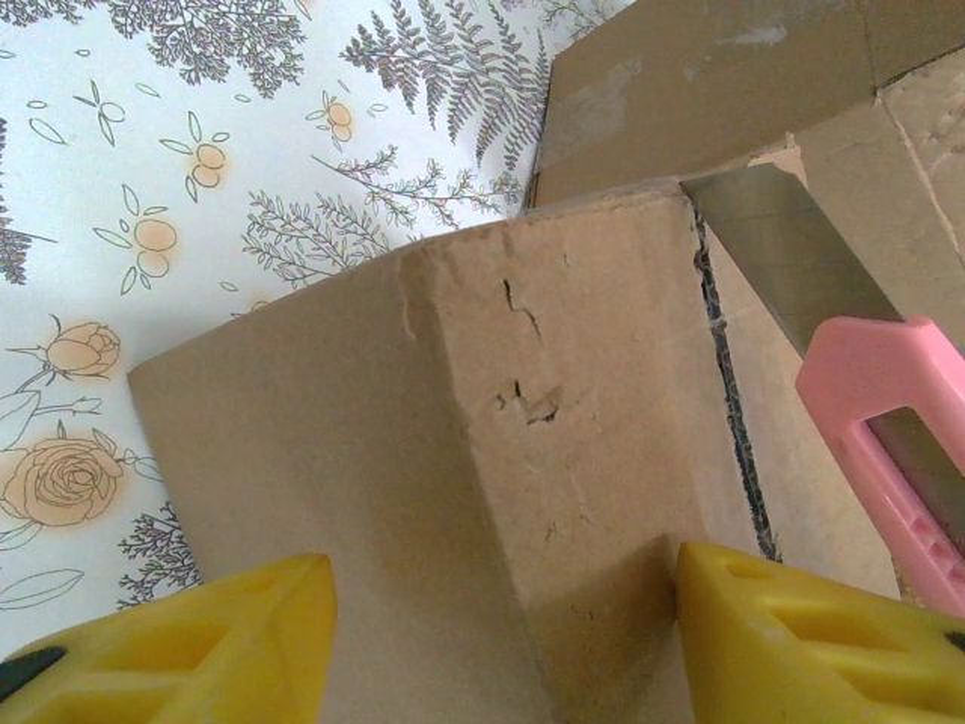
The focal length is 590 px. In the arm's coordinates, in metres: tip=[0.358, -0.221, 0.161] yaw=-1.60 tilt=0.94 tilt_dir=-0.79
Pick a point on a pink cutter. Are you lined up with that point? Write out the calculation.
Pink cutter: pixel (866, 368)
Where the gripper would land if it went straight down: (498, 577)
Gap right in the image ~ 0.037 m
Gap up in the image ~ 0.032 m
Image right, in the arm's axes = (cos(yaw), sin(yaw)) = (cos(-1.60), sin(-1.60)) = (-0.029, -1.000)
Image up, in the arm's axes = (-sin(yaw), cos(yaw)) = (1.000, -0.029)
Move = gap right * image right + gap up * image up = 0.037 * (-0.029, -1.000) + 0.032 * (1.000, -0.029) = (0.031, -0.038) m
Goal = tip + move = (0.358, -0.221) + (0.031, -0.038) = (0.389, -0.259) m
Length of the move = sqrt(0.031**2 + (-0.038)**2) = 0.049 m
Lined up (within 0.02 m)? 0.049 >= 0.02, so no
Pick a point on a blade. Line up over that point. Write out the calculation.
Blade: pixel (792, 255)
Where the gripper would land if it went straight down: (498, 577)
Gap right in the image ~ 0.035 m
Gap up in the image ~ 0.052 m
Image right, in the arm's axes = (cos(yaw), sin(yaw)) = (cos(-1.60), sin(-1.60)) = (-0.029, -1.000)
Image up, in the arm's axes = (-sin(yaw), cos(yaw)) = (1.000, -0.029)
Move = gap right * image right + gap up * image up = 0.035 * (-0.029, -1.000) + 0.052 * (1.000, -0.029) = (0.051, -0.037) m
Goal = tip + move = (0.358, -0.221) + (0.051, -0.037) = (0.409, -0.258) m
Length of the move = sqrt(0.051**2 + (-0.037)**2) = 0.063 m
Already lined up (within 0.02 m)? 0.063 >= 0.02, so no
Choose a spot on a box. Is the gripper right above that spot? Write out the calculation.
Box: pixel (484, 415)
Where the gripper would land if it went straight down: (498, 577)
Gap right in the image ~ -0.020 m
Gap up in the image ~ 0.024 m
Image right, in the arm's axes = (cos(yaw), sin(yaw)) = (cos(-1.60), sin(-1.60)) = (-0.029, -1.000)
Image up, in the arm's axes = (-sin(yaw), cos(yaw)) = (1.000, -0.029)
Move = gap right * image right + gap up * image up = -0.020 * (-0.029, -1.000) + 0.024 * (1.000, -0.029) = (0.025, 0.019) m
Goal = tip + move = (0.358, -0.221) + (0.025, 0.019) = (0.383, -0.202) m
Length of the move = sqrt(0.025**2 + 0.019**2) = 0.031 m
Lined up (within 0.02 m)? 0.031 >= 0.02, so no
